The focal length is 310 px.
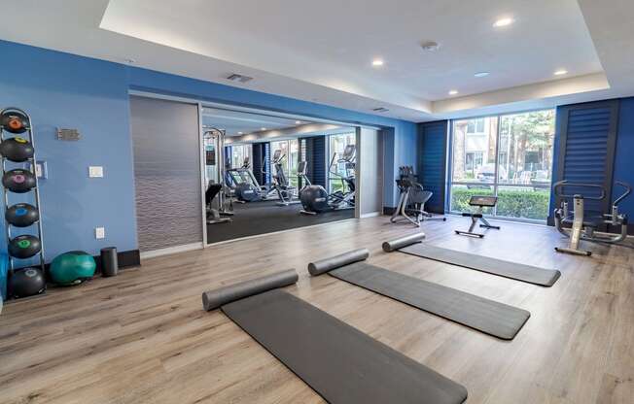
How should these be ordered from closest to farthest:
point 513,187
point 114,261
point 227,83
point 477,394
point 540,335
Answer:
point 477,394 < point 540,335 < point 114,261 < point 227,83 < point 513,187

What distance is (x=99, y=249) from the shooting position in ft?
11.9

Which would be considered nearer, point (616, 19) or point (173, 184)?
point (616, 19)

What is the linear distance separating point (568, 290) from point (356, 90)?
386 centimetres

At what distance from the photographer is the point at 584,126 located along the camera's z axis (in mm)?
5770

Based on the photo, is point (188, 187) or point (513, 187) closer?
point (188, 187)

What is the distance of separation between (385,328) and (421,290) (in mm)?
873

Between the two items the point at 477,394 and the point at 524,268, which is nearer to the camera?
the point at 477,394

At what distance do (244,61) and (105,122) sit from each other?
1755 mm

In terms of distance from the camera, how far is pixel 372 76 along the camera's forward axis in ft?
16.7

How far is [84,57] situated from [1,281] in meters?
2.39

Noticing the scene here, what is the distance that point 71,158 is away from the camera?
3.39 m

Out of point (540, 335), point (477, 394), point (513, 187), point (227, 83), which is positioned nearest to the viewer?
point (477, 394)

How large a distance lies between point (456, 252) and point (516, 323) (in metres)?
2.13

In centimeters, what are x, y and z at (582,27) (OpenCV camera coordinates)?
(283, -185, 329)

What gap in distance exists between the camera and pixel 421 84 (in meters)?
5.55

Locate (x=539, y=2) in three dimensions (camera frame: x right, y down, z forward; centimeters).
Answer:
(201, -181, 280)

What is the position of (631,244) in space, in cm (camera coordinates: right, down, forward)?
(487, 66, 479)

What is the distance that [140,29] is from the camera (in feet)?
9.61

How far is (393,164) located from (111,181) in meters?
6.02

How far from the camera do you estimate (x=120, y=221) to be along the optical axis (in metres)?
3.76

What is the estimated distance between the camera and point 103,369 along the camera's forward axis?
1.91m

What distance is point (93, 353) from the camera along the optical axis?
6.82ft
